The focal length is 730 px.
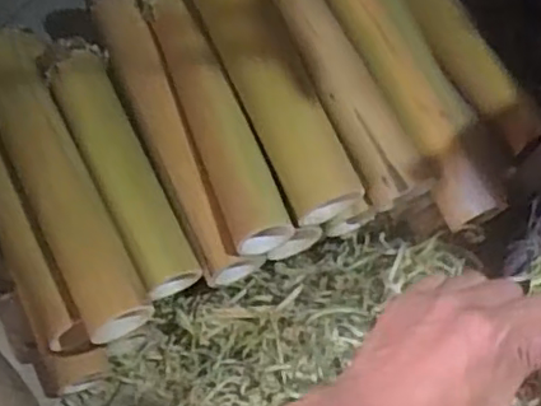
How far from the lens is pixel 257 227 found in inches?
31.70

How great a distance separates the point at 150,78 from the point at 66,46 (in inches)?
4.38

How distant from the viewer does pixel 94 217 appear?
32.33 inches

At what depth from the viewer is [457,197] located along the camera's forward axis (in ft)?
2.71

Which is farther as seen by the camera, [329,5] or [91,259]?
[329,5]

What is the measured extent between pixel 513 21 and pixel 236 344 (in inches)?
25.88

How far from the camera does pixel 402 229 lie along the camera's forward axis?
0.94 meters

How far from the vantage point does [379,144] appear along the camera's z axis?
32.34 inches

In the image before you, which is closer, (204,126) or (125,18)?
(204,126)

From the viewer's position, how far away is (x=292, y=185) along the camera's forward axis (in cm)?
81.2

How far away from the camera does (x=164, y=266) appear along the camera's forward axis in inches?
32.28

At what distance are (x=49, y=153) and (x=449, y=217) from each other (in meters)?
0.46

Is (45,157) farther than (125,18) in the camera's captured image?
No

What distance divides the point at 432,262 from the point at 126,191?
1.172ft

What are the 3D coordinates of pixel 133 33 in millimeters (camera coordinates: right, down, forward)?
(-173, -213, 919)

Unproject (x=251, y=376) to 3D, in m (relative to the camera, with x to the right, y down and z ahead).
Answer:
(-0.022, 0.199, 0.841)

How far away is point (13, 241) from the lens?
2.898ft

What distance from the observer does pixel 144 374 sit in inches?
35.51

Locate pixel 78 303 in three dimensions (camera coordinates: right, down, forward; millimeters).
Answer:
(-206, 108, 780)

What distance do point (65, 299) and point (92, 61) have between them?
0.31 meters

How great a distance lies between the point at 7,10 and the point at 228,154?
68.4 cm
